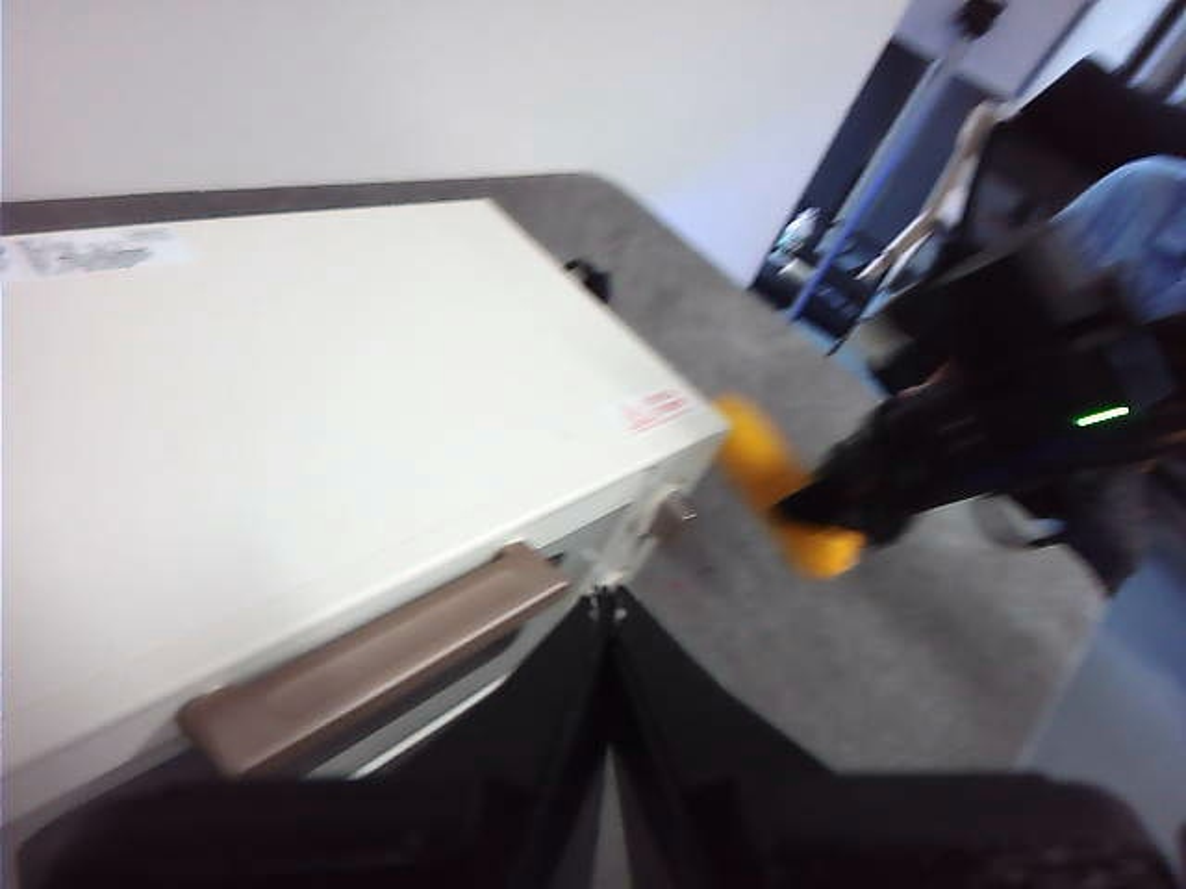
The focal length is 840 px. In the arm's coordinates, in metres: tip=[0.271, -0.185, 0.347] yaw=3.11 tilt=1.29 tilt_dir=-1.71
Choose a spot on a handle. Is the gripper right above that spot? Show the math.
Handle: pixel (371, 658)
Spot straight below the gripper: below the image
Gap right in the image ~ -0.030 m
Gap up in the image ~ 0.088 m
Image right, in the arm's axes = (cos(yaw), sin(yaw)) = (cos(3.11), sin(3.11)) = (-1.000, 0.032)
Image up, in the arm's axes = (-sin(yaw), cos(yaw)) = (-0.032, -1.000)
Move = gap right * image right + gap up * image up = -0.030 * (-1.000, 0.032) + 0.088 * (-0.032, -1.000) = (0.027, -0.089) m
New position = tip + move = (0.271, -0.185) + (0.027, -0.089) = (0.298, -0.274) m
Distance to move = sqrt(0.027**2 + (-0.089)**2) = 0.093 m
Lined up (within 0.02 m)? 0.093 >= 0.02, so no
